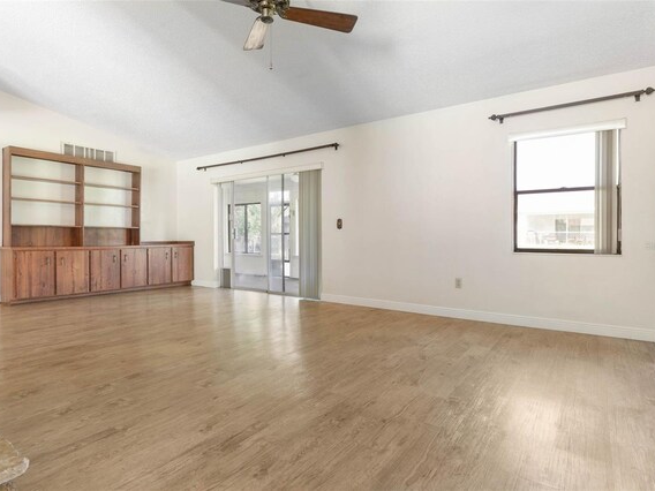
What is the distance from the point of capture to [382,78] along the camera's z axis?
418 cm

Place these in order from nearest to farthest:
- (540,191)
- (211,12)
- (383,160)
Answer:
(211,12) → (540,191) → (383,160)

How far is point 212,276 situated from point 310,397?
224 inches

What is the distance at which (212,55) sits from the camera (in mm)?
4168

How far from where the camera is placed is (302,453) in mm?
1658

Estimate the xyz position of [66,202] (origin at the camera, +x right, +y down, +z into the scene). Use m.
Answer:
(-4.45, -0.74, 5.97)

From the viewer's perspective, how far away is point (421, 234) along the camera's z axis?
15.9ft

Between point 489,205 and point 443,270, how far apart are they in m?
0.97

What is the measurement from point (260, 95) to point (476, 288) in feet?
12.5

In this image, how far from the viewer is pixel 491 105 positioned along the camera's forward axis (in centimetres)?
437

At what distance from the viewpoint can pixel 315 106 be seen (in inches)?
196

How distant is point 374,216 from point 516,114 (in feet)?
6.97

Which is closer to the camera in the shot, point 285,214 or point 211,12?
point 211,12

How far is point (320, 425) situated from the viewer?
1906 mm

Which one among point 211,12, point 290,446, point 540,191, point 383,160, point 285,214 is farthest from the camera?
point 285,214

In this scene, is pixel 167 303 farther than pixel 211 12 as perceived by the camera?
Yes

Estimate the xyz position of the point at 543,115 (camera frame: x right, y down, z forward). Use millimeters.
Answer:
(2398, -1443, 4067)

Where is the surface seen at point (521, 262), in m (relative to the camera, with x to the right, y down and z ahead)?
(2.22, 0.19, 4.19)

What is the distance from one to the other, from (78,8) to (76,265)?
12.7ft

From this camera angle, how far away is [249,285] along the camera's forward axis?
7574 mm

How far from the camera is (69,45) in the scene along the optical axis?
4297mm

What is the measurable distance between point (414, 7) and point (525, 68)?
1.46m

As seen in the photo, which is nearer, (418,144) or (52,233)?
(418,144)
